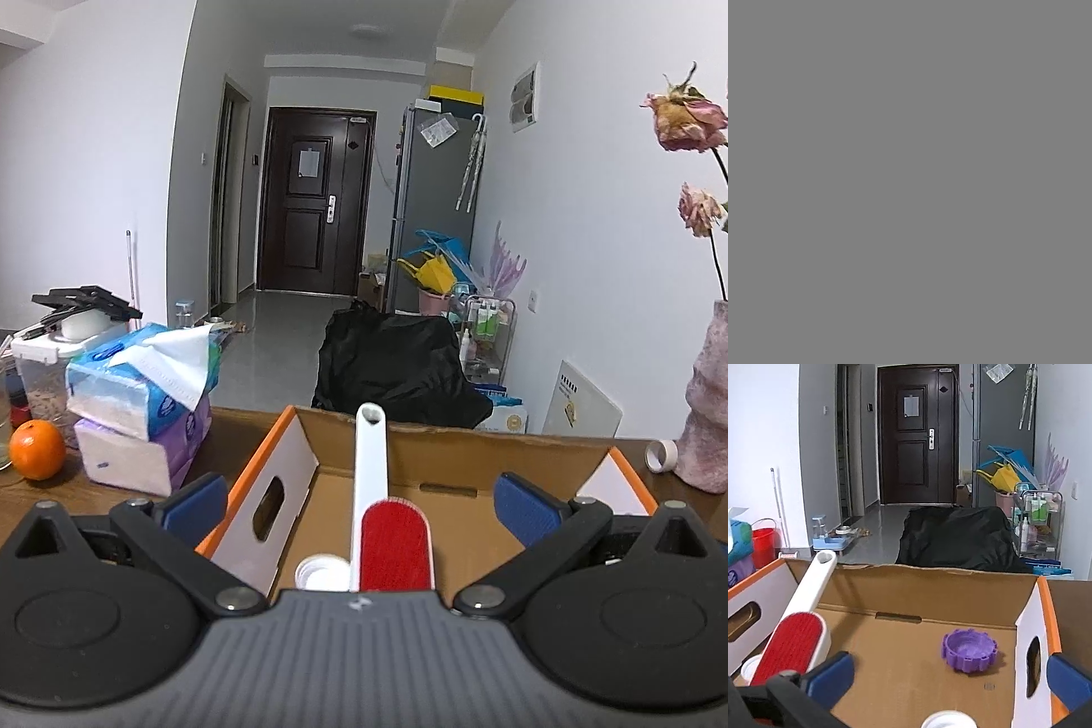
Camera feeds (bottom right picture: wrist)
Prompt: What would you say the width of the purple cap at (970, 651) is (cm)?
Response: 5.4 cm.

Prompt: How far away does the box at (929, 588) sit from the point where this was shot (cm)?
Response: 36.4 cm.

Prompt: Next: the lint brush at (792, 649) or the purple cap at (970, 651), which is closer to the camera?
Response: The lint brush.

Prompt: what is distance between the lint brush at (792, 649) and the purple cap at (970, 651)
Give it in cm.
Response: 16.4 cm.

